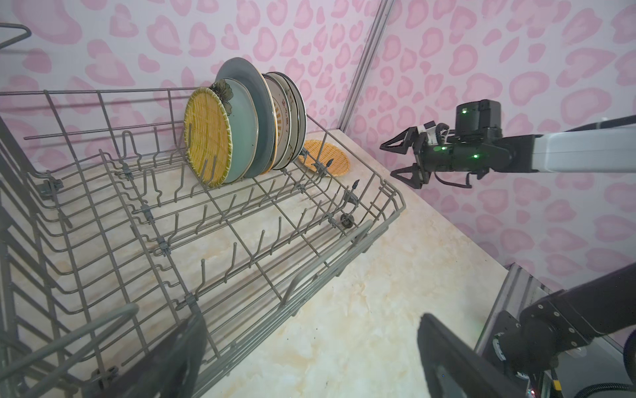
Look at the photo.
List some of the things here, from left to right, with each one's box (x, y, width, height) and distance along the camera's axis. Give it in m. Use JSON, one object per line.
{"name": "yellow woven plate", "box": [184, 87, 48, 100], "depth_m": 0.447}
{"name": "light blue plate", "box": [211, 78, 47, 105], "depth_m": 0.444}
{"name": "dark gray plate", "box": [216, 57, 60, 121], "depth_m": 0.428}
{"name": "yellow woven plate", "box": [298, 140, 52, 37], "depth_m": 0.716}

